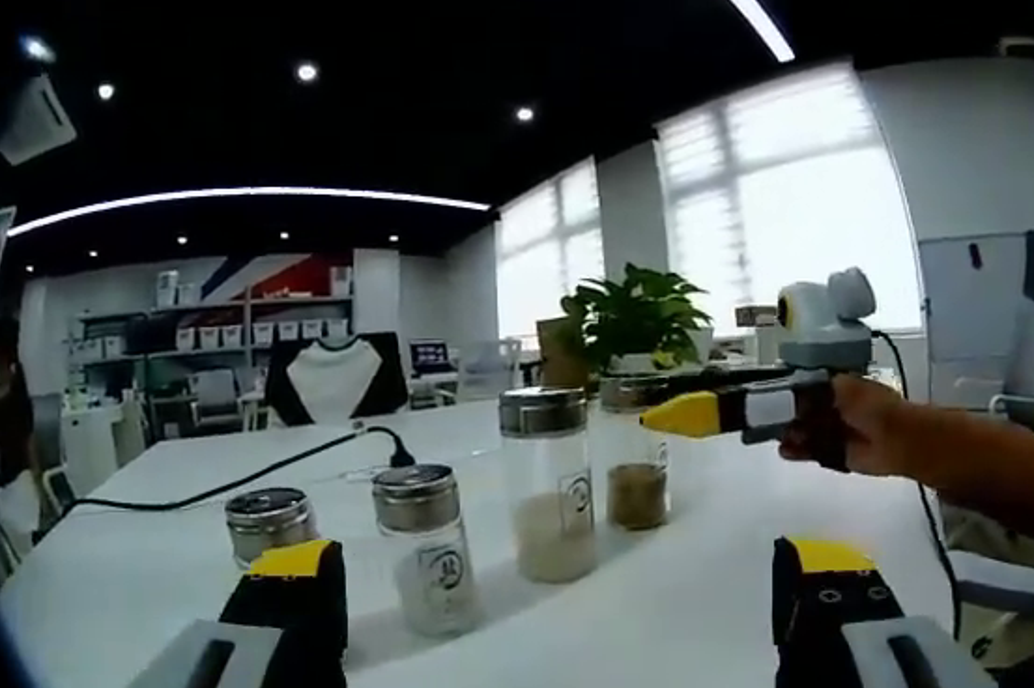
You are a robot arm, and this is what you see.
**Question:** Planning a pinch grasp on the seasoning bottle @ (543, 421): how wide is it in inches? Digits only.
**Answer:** 2.0

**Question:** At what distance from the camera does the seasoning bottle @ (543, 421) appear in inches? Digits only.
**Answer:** 8.8

